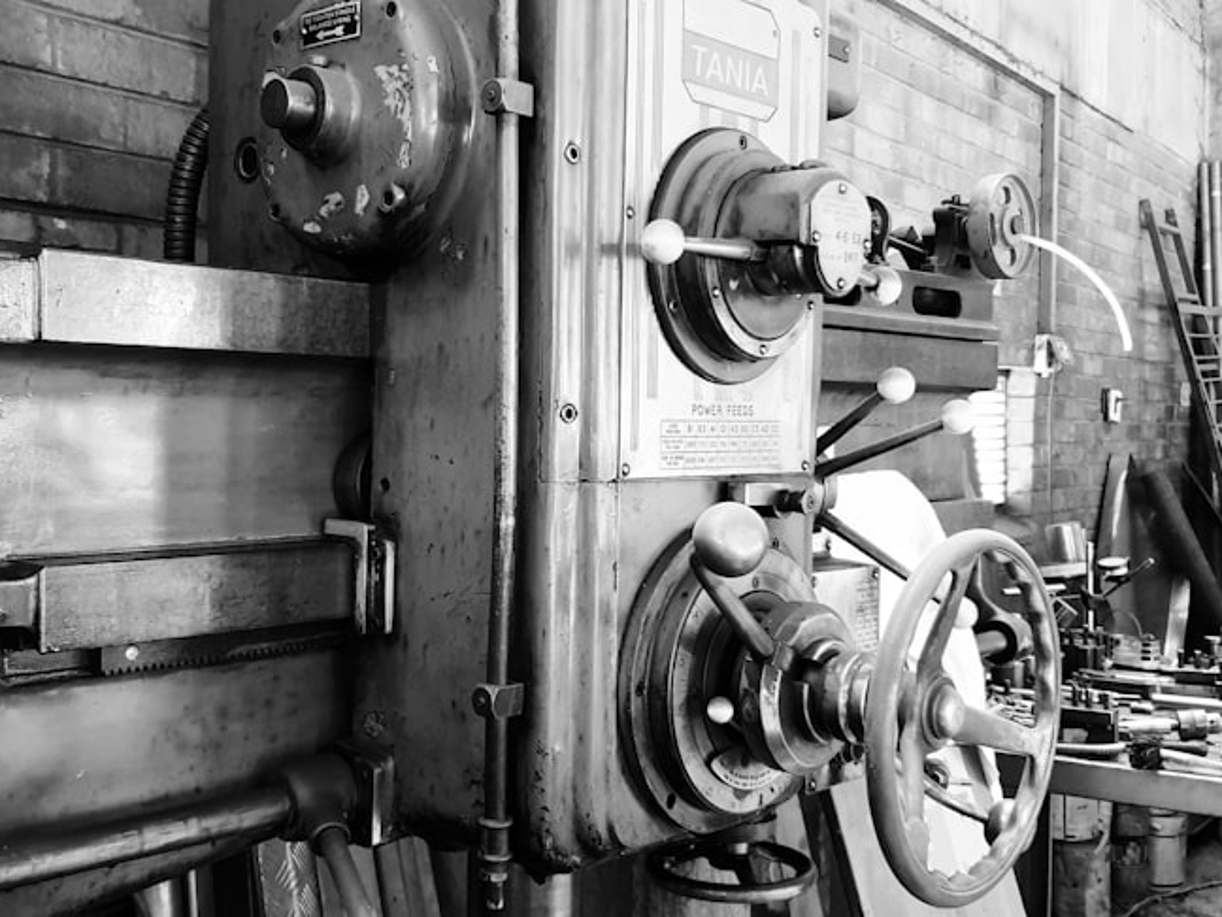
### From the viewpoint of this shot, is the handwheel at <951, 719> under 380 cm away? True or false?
true

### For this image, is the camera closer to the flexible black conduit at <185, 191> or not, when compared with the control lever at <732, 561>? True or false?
false

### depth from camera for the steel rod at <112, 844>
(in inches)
61

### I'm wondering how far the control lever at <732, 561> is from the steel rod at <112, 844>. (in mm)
580

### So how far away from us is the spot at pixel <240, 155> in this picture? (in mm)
1799

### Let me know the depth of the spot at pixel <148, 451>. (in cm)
162

